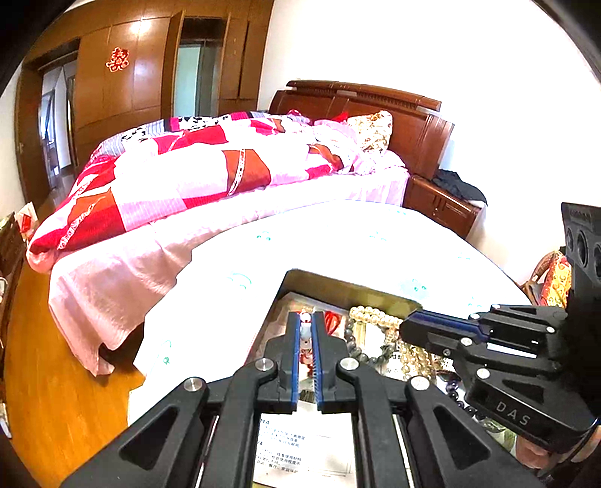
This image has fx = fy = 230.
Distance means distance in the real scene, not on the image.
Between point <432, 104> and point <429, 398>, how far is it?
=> ~185.9 centimeters.
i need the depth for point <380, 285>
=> ~29.5 centimeters.
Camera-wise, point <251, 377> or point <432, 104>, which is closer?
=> Point <251, 377>.
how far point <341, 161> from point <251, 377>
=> ~119.4 centimeters.
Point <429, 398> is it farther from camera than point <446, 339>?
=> No.
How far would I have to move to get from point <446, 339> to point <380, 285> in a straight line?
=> ~18.5 centimeters.
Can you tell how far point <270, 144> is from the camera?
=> ~98.5 centimeters.
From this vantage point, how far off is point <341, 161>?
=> ~111.4 centimeters.
